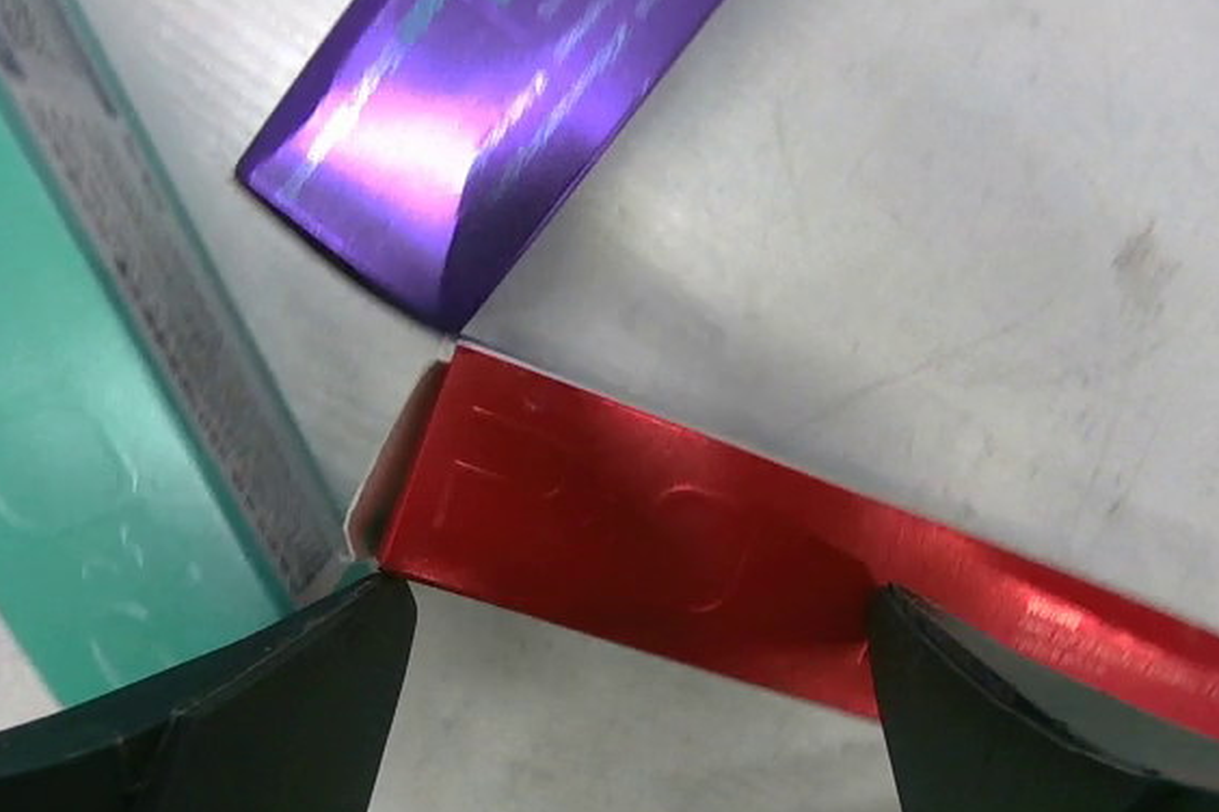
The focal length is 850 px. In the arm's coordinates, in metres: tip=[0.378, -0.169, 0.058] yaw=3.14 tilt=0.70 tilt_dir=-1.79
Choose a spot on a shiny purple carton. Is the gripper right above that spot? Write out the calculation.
Shiny purple carton: pixel (461, 98)
Spot straight below the gripper: (637, 599)
Offset right in the picture ≈ -0.027 m
Offset up in the picture ≈ 0.079 m
Picture right, in the arm's axes = (cos(yaw), sin(yaw)) = (cos(3.14), sin(3.14)) = (-1.000, 0.002)
Picture up, in the arm's axes = (-sin(yaw), cos(yaw)) = (-0.002, -1.000)
Move = offset right * picture right + offset up * picture up = -0.027 * (-1.000, 0.002) + 0.079 * (-0.002, -1.000) = (0.027, -0.079) m
New position = tip + move = (0.378, -0.169) + (0.027, -0.079) = (0.405, -0.248) m
Length of the move = sqrt(0.027^2 + (-0.079)^2) = 0.083 m
Lined up (within 0.02 m)? 0.083 >= 0.02, so no
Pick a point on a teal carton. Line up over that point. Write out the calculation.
Teal carton: pixel (158, 519)
Spot straight below the gripper: (637, 599)
Offset right in the picture ≈ -0.075 m
Offset up in the picture ≈ 0.018 m
Picture right, in the arm's axes = (cos(yaw), sin(yaw)) = (cos(3.14), sin(3.14)) = (-1.000, 0.002)
Picture up, in the arm's axes = (-sin(yaw), cos(yaw)) = (-0.002, -1.000)
Move = offset right * picture right + offset up * picture up = -0.075 * (-1.000, 0.002) + 0.018 * (-0.002, -1.000) = (0.075, -0.018) m
New position = tip + move = (0.378, -0.169) + (0.075, -0.018) = (0.453, -0.187) m
Length of the move = sqrt(0.075^2 + (-0.018)^2) = 0.077 m
Lined up before moving (within 0.02 m)? 0.077 >= 0.02, so no
